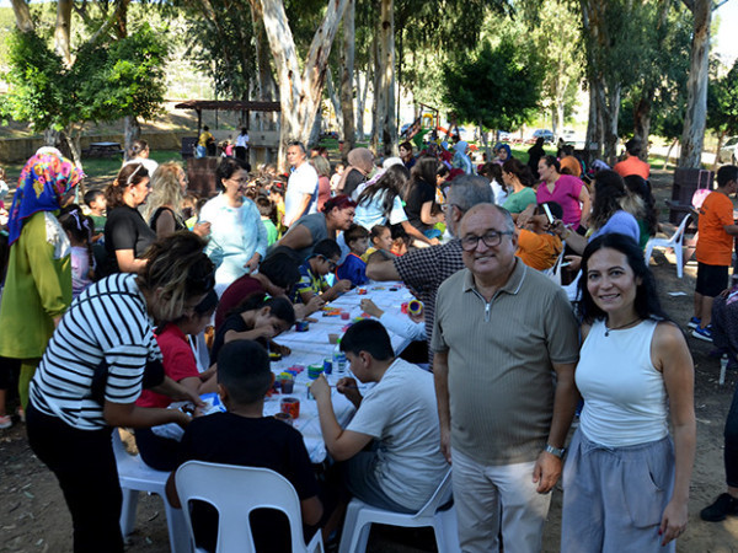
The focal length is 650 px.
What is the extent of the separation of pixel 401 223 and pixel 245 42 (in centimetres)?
2660

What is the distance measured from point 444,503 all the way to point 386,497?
1.01 feet

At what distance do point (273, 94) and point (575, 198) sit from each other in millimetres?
28255

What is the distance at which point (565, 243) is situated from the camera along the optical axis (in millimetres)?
6892

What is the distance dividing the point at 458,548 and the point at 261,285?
2233 millimetres

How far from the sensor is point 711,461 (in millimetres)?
4822

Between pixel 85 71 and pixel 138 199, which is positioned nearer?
pixel 138 199

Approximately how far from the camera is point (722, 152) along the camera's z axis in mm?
34022

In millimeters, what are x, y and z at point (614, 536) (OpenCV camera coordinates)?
(932, 988, 2466)

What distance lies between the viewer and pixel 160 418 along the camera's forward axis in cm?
281

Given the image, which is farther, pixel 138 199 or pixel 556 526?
pixel 138 199

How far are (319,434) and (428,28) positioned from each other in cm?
2932

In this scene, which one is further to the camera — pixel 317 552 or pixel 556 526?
pixel 556 526

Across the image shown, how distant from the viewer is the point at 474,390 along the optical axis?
2.61 meters

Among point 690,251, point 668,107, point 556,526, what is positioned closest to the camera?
point 556,526

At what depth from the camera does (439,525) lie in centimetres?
321

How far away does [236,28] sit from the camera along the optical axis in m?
30.0

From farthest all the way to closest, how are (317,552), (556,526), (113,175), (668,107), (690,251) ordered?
(668,107), (113,175), (690,251), (556,526), (317,552)

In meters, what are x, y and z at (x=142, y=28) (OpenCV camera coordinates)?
(-5.27, -5.77, 15.36)

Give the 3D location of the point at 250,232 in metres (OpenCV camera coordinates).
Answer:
(-1.05, -0.39, 5.83)

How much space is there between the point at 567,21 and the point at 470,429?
45866 millimetres

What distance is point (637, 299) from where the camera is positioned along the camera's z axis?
7.86ft

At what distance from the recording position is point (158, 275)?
105 inches
